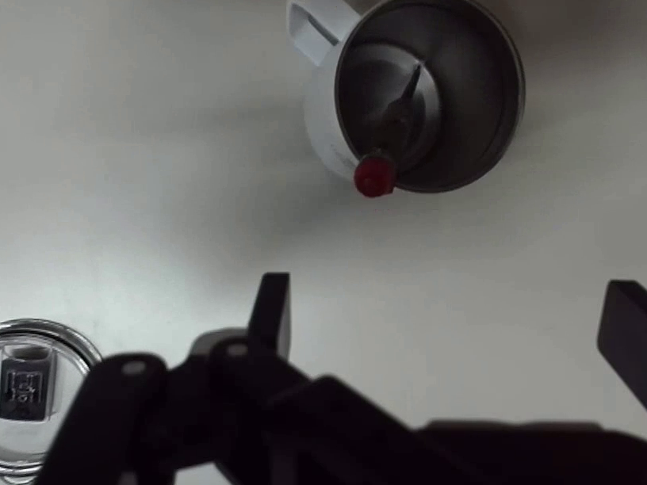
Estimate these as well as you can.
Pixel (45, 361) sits 317 mm from the camera.
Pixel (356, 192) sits 342 mm from the camera.
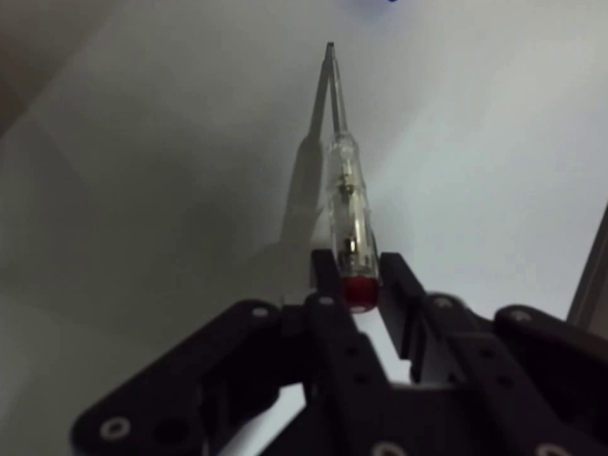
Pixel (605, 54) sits 370 mm from the camera.
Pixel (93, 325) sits 160 mm from the camera.
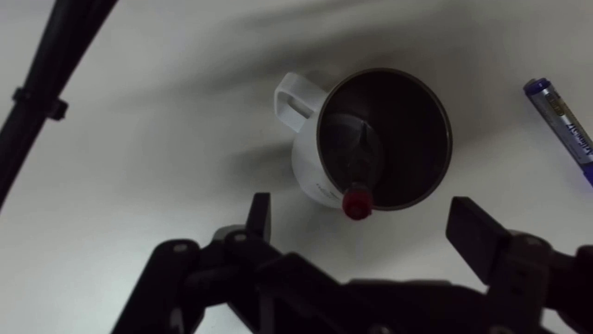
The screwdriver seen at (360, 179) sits 185 mm from the camera.
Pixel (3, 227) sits 246 mm from the camera.
